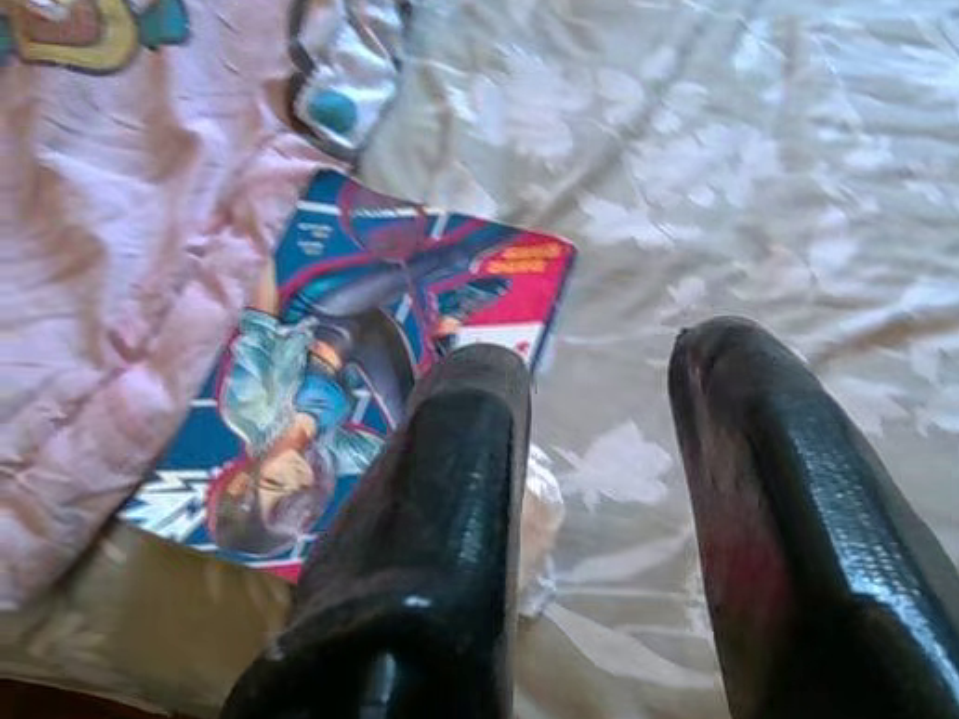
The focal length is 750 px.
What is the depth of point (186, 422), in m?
0.356
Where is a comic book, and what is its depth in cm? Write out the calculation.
Pixel: (378, 283)
Opposite edges: (253, 565), (456, 214)
Span in the image = sqrt((456 - 253)**2 + (565 - 214)**2) = 405 px
True span ~ 20.8 cm
Depth = focal length * true span / span in the image = 750 * 20.8 / 405 = 38.5 cm
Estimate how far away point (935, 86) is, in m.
0.467
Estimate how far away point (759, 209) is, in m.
0.430
